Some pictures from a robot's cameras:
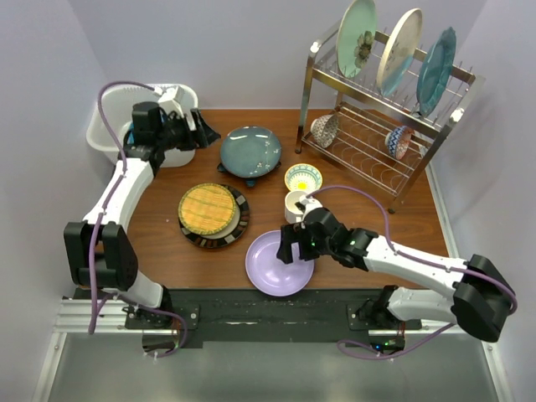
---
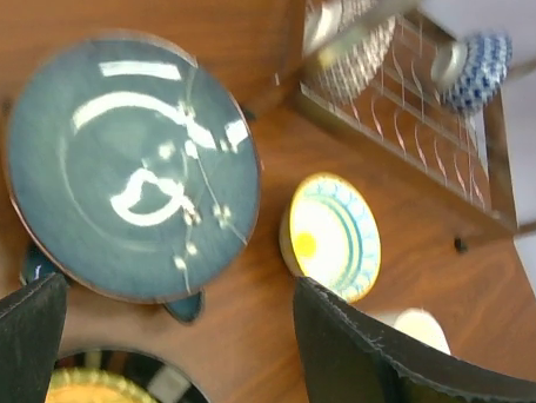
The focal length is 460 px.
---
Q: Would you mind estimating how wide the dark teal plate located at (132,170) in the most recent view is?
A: around 20.5 cm
